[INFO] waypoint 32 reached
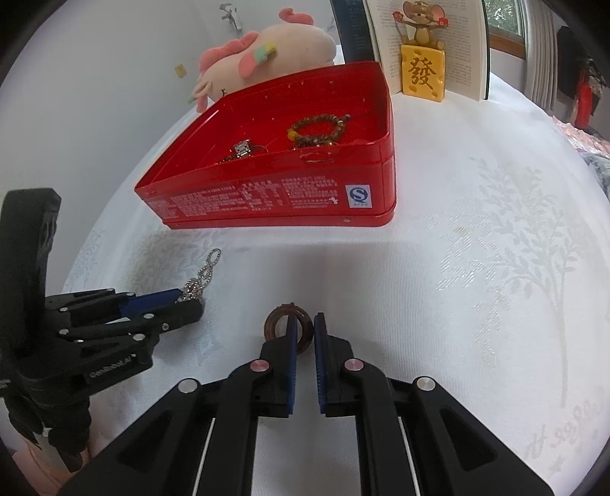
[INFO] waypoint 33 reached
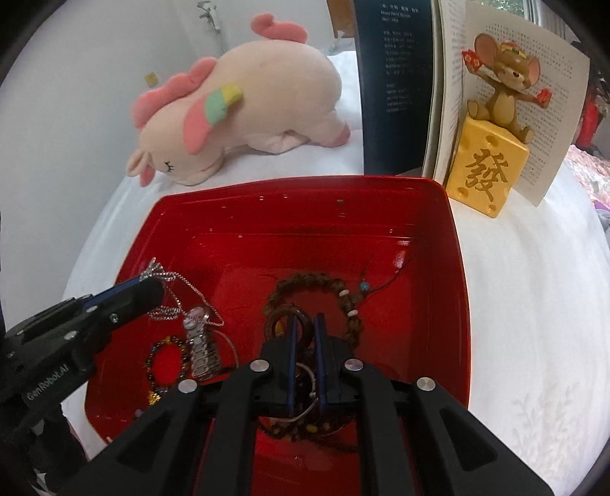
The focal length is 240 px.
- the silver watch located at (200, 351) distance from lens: 6.3 in.
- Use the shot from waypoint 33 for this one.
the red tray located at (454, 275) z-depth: 4.0 in.
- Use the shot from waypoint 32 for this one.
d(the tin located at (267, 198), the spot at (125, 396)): 8.7 in.
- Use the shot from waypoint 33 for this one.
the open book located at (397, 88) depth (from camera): 5.4 in.
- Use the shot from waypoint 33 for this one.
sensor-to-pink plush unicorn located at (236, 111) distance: 8.1 in.
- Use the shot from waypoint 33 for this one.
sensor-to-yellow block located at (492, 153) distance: 5.3 in.
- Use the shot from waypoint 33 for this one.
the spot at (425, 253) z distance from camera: 6.2 in.
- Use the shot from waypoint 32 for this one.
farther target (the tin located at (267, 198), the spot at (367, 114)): The spot at (367, 114).
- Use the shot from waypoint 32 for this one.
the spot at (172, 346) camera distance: 6.2 in.
